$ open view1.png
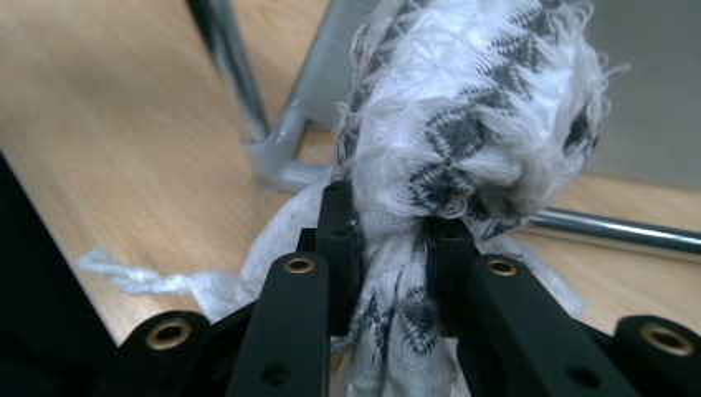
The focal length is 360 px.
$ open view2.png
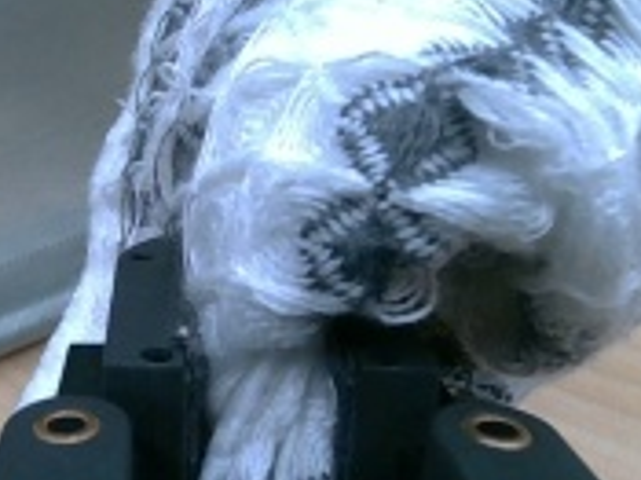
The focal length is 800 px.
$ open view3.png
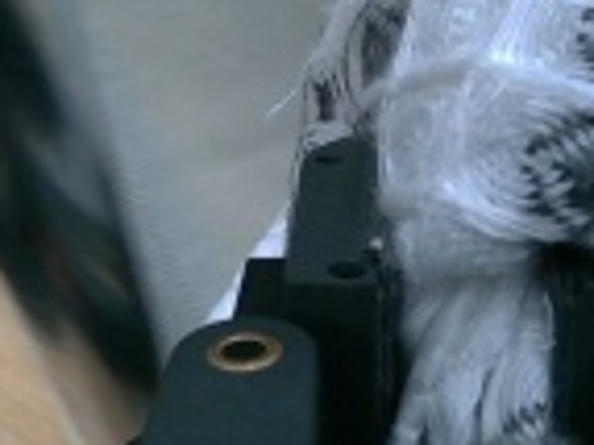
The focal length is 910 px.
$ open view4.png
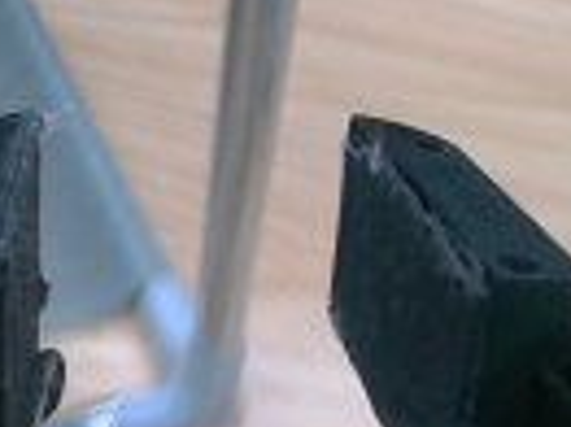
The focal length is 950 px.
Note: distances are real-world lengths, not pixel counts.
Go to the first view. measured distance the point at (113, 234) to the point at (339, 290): 10 cm.
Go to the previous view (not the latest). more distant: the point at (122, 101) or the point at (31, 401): The point at (122, 101).
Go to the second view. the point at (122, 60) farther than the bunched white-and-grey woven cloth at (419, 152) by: 22 cm.
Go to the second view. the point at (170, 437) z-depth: 8 cm.
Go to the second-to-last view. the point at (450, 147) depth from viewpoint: 8 cm.
